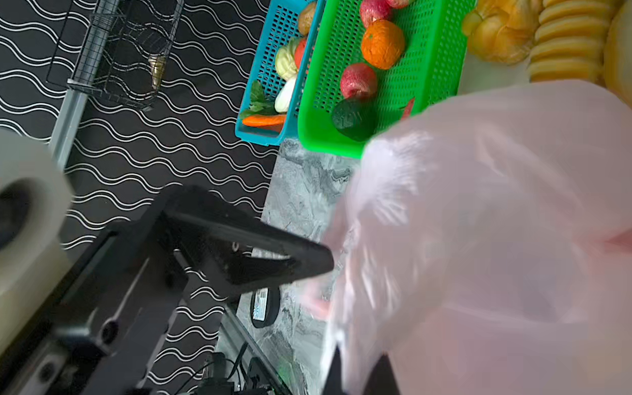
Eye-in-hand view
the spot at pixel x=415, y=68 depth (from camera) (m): 0.463
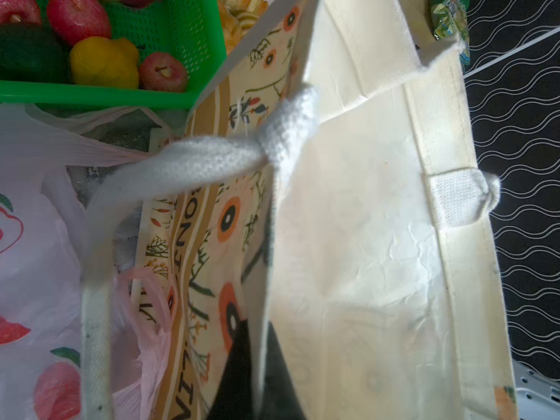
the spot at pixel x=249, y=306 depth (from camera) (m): 0.079
